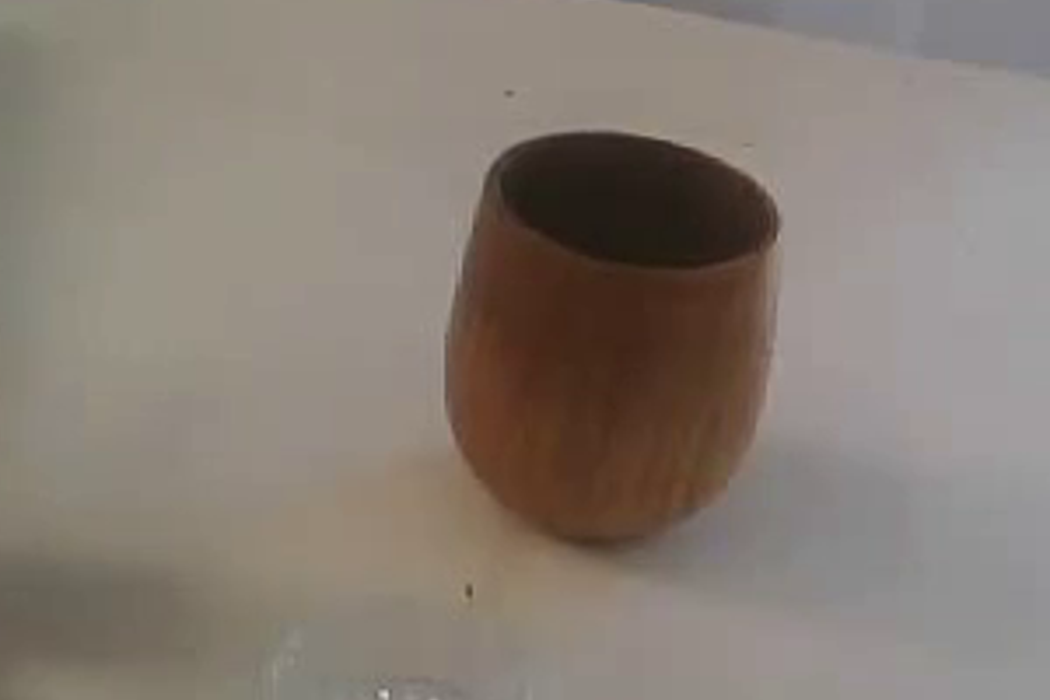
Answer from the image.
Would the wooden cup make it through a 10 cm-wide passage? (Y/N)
Y
